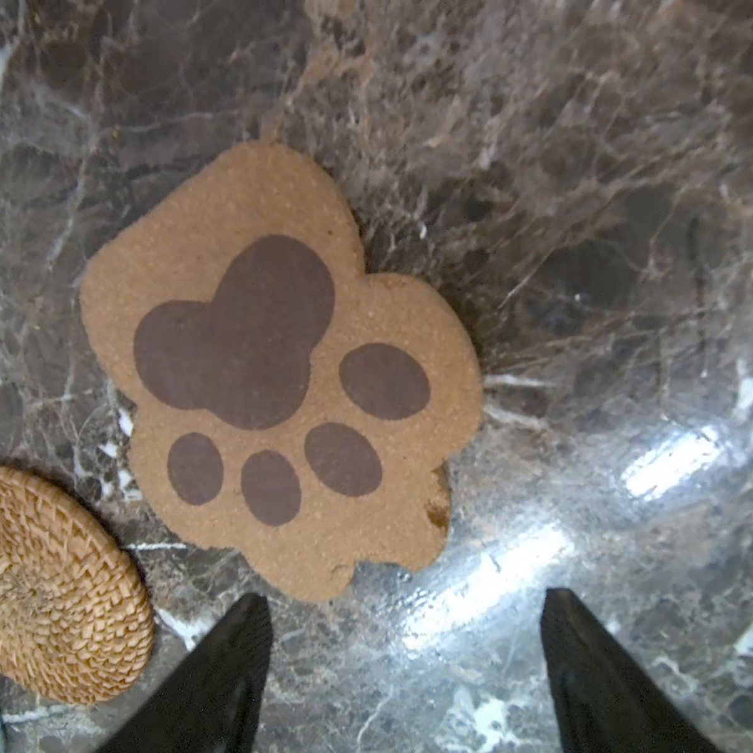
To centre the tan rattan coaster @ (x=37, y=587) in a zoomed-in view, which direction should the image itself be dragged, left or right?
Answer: Right
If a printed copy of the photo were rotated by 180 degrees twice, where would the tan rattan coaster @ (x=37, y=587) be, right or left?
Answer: Left
